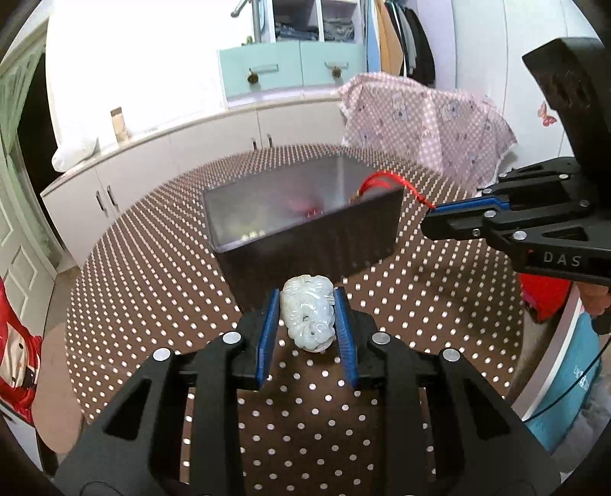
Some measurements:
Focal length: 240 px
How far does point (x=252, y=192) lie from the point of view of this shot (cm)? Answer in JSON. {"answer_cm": 20.8}
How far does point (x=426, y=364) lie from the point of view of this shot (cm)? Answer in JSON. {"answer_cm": 6.5}
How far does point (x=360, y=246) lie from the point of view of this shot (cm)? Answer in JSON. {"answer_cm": 17.1}
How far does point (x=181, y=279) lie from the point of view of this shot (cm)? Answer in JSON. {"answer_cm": 19.2}
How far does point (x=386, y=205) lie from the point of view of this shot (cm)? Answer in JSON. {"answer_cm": 16.1}
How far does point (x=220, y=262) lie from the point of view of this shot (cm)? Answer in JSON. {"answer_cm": 12.4}
